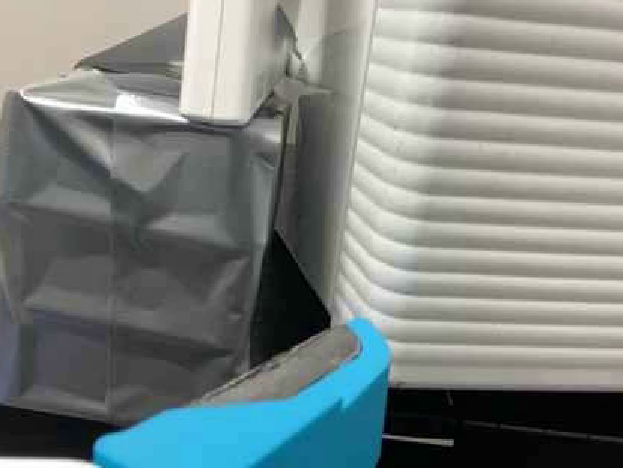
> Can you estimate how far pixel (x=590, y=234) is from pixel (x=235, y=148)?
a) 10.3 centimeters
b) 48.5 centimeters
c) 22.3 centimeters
a
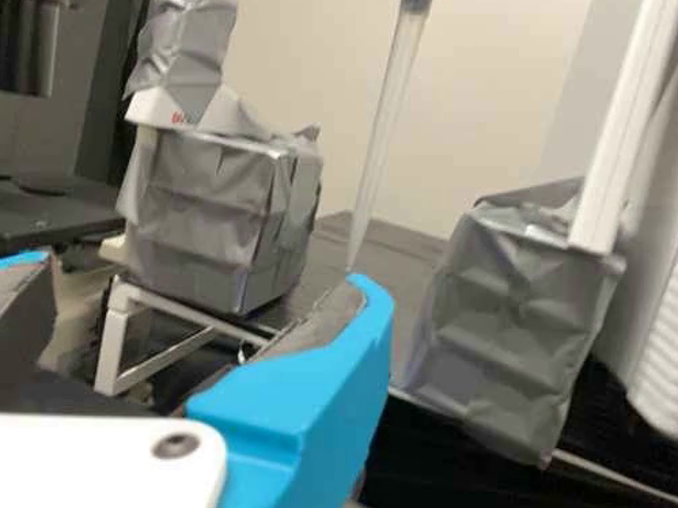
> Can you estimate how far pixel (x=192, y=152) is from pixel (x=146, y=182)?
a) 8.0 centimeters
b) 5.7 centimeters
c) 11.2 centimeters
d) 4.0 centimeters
d
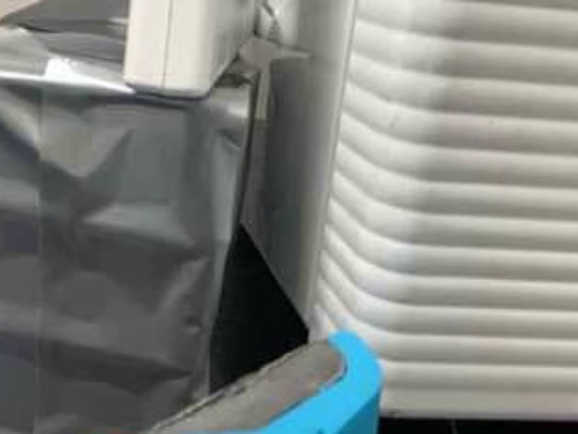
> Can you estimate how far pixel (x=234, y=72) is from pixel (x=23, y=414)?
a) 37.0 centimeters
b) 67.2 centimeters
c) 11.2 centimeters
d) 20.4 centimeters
c
